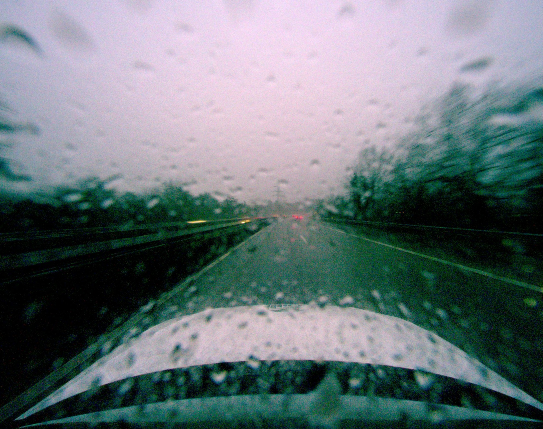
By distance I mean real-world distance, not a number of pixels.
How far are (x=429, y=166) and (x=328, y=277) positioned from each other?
64.2ft

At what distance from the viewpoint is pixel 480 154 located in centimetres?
1637

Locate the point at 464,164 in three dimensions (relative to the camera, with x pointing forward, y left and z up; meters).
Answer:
(21.11, -17.32, 4.45)

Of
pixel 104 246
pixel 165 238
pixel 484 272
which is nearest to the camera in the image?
pixel 104 246

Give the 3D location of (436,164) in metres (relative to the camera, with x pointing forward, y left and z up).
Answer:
(19.81, -13.81, 4.14)

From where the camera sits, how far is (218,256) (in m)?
9.29

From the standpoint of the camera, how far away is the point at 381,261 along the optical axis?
769 cm

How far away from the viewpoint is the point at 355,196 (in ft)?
130

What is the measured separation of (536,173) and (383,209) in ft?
74.9

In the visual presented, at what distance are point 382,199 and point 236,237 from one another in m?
27.0

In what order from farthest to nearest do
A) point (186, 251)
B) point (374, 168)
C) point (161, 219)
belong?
point (161, 219) → point (374, 168) → point (186, 251)

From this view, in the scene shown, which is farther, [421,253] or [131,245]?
[421,253]

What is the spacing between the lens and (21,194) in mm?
20124

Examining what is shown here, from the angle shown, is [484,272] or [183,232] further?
[183,232]

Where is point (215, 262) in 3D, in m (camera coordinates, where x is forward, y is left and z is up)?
(8.14, 1.85, -1.57)

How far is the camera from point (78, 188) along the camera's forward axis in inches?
1163

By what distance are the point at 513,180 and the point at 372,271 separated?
1383 cm

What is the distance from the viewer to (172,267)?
7.11 m

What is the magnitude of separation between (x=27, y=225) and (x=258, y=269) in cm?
2349

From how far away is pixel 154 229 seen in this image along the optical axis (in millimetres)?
7000

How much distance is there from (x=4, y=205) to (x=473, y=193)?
119 feet

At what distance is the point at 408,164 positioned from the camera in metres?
20.8

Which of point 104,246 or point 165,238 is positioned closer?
point 104,246
